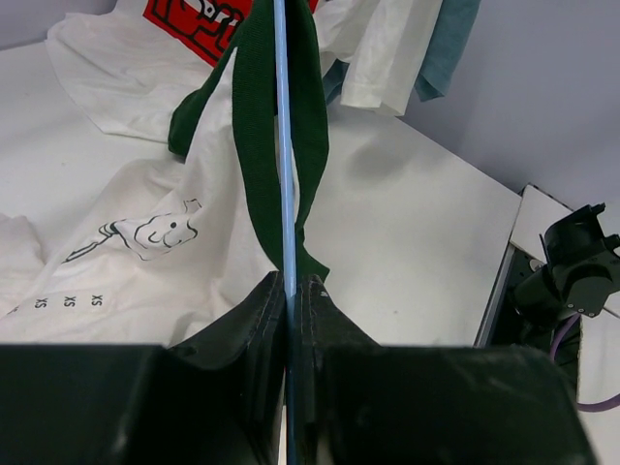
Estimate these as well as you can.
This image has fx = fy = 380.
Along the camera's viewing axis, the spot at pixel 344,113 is 64.2 cm out.
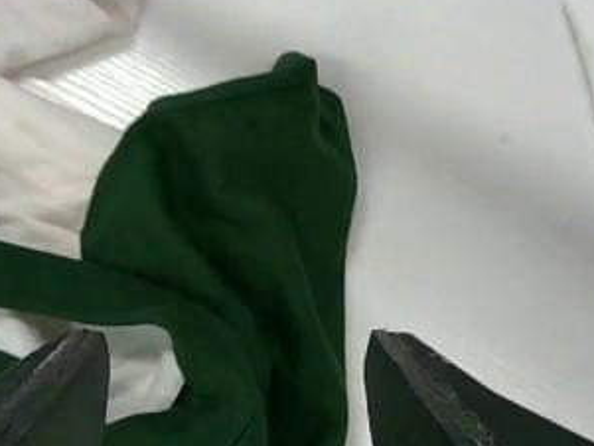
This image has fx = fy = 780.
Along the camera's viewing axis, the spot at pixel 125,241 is 27.7 cm out.
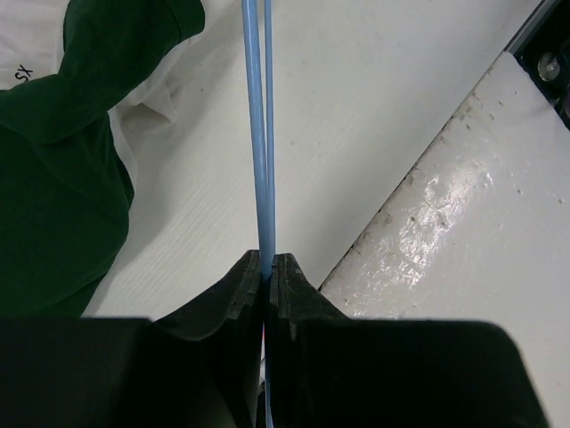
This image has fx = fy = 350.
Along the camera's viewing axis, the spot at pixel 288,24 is 29.9 cm out.
